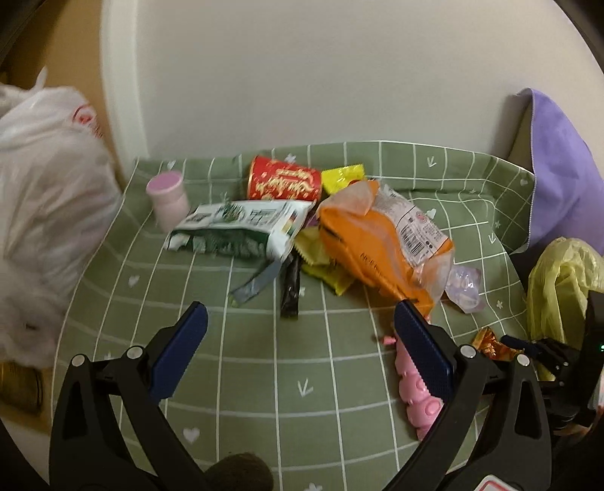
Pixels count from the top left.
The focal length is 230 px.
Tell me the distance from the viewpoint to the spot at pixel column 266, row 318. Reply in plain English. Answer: The spot at pixel column 266, row 318 is at a depth of 20.9 centimeters.
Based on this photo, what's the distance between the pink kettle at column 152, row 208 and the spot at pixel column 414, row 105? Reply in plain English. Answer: This photo doesn't show any pink kettle.
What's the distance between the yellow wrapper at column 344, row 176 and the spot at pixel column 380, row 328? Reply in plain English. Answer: Measured point to point, the yellow wrapper at column 344, row 176 and the spot at pixel column 380, row 328 are 18.5 centimeters apart.
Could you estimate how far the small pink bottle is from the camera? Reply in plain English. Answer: Relative to the camera, the small pink bottle sits at a depth of 24.2 centimeters.
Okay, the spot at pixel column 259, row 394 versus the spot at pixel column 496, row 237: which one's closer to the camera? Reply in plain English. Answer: Between the spot at pixel column 259, row 394 and the spot at pixel column 496, row 237, the lens is nearest to the spot at pixel column 259, row 394.
